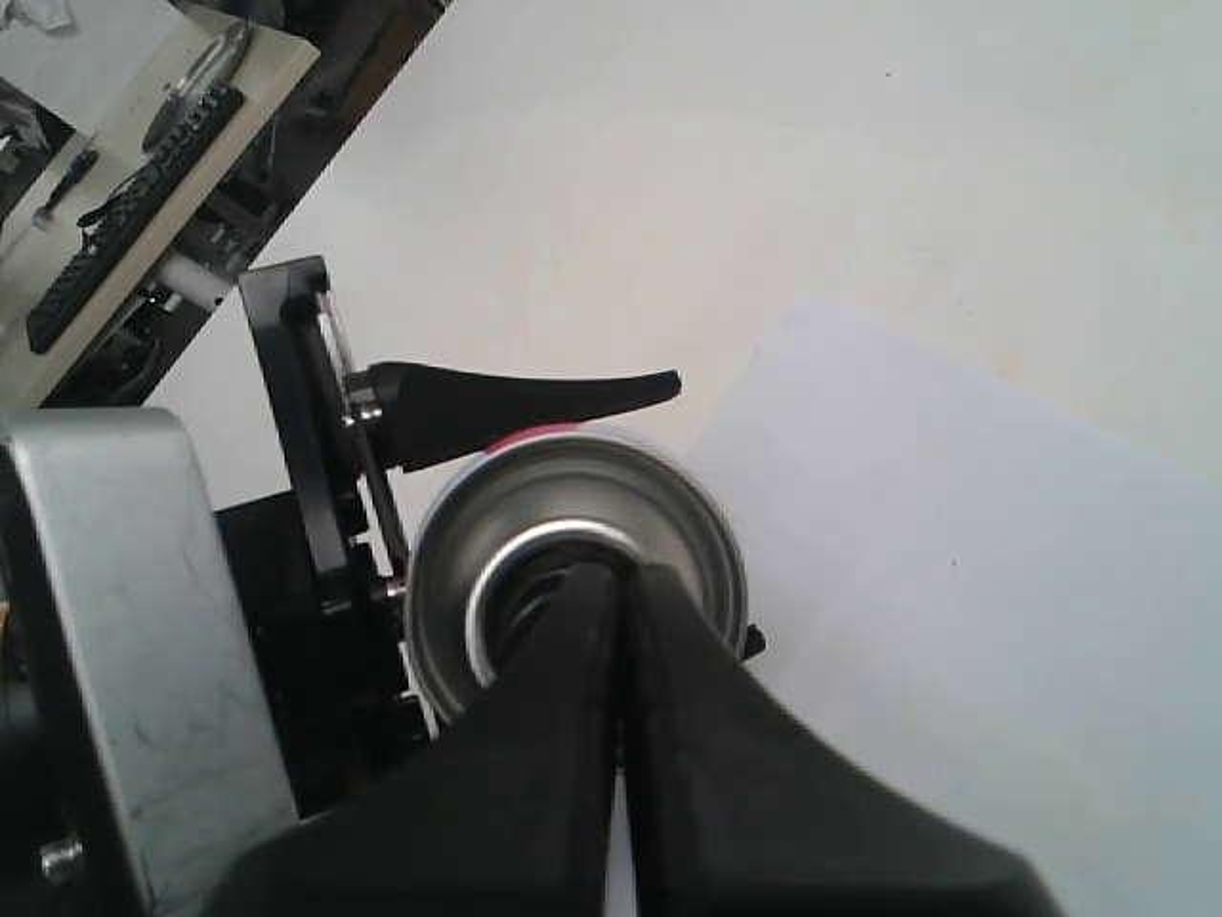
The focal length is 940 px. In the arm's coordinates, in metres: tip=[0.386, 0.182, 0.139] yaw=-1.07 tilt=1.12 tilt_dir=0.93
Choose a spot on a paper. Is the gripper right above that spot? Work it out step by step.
Paper: pixel (986, 587)
Going straight down, the gripper lands at: (1043, 865)
Offset right in the image ~ 0.001 m
Offset up in the image ~ 0.071 m
Image right, in the arm's axes = (cos(yaw), sin(yaw)) = (cos(-1.07), sin(-1.07)) = (0.480, -0.877)
Image up, in the arm's axes = (-sin(yaw), cos(yaw)) = (0.877, 0.480)
Move = offset right * image right + offset up * image up = 0.001 * (0.480, -0.877) + 0.071 * (0.877, 0.480) = (0.063, 0.033) m
New position = tip + move = (0.386, 0.182) + (0.063, 0.033) = (0.449, 0.215) m
Length of the move = sqrt(0.063**2 + 0.033**2) = 0.071 m
Lined up (within 0.02 m)? 0.071 >= 0.02, so no
